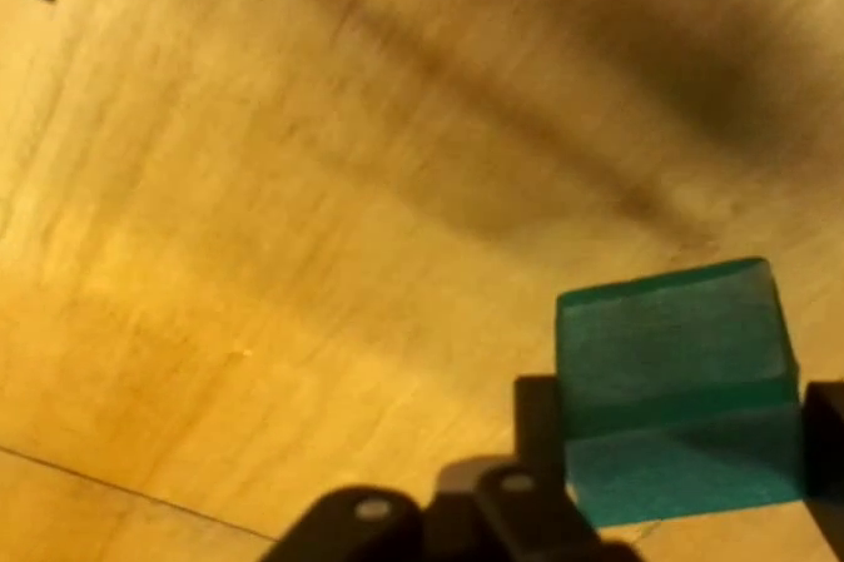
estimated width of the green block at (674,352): 3.9 cm.
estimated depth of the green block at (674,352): 15.7 cm.
